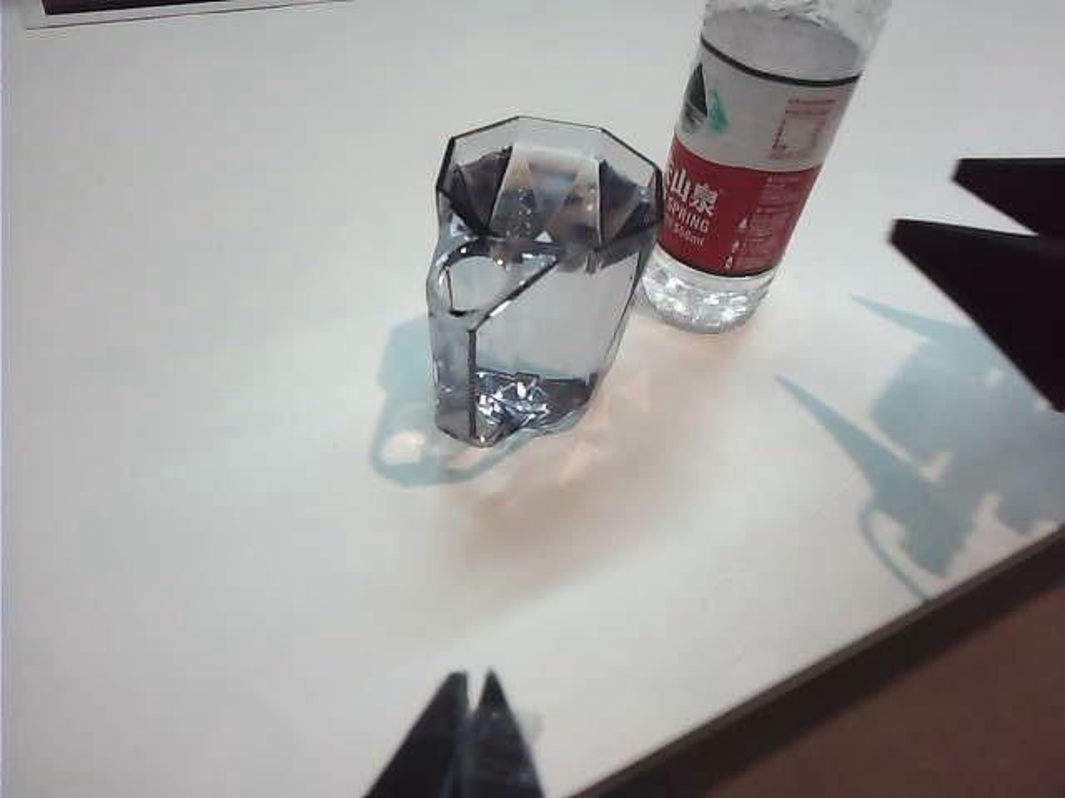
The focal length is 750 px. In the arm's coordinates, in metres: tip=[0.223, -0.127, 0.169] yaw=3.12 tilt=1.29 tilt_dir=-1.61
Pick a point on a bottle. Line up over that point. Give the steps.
Bottle: at (777, 62)
Where the gripper would land: below the picture
Error right in the picture ≈ 0.091 m
Error up in the picture ≈ 0.244 m
Picture right, in the arm's axes = (cos(yaw), sin(yaw)) = (cos(3.12), sin(3.12)) = (-1.000, 0.022)
Picture up, in the arm's axes = (-sin(yaw), cos(yaw)) = (-0.022, -1.000)
Move = error right * picture right + error up * picture up = 0.091 * (-1.000, 0.022) + 0.244 * (-0.022, -1.000) = (-0.096, -0.242) m
New position = tip + move = (0.223, -0.127) + (-0.096, -0.242) = (0.127, -0.369) m
Distance to move = sqrt((-0.096)^2 + (-0.242)^2) = 0.260 m
Lined up before moving (within 0.02 m)? 0.260 >= 0.02, so no
